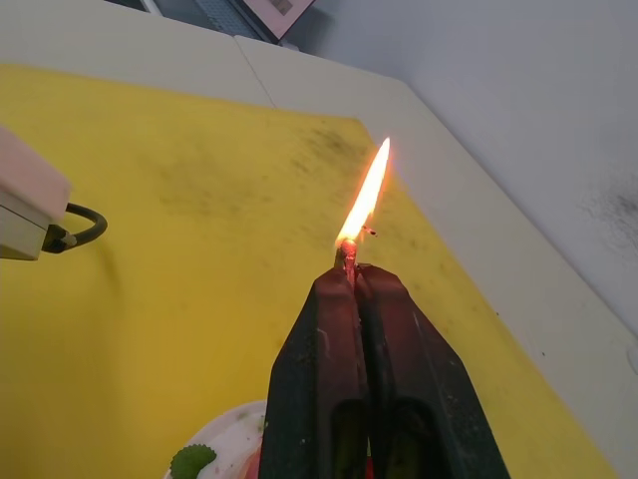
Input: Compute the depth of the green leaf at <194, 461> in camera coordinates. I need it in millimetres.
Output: 171 mm
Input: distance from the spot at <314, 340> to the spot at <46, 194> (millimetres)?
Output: 103 mm
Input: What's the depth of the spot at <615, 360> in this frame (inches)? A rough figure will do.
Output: 18 in
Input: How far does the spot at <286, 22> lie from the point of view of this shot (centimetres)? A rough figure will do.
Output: 95 cm
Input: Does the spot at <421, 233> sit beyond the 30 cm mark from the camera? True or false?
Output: True
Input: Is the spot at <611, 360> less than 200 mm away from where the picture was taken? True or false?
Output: False
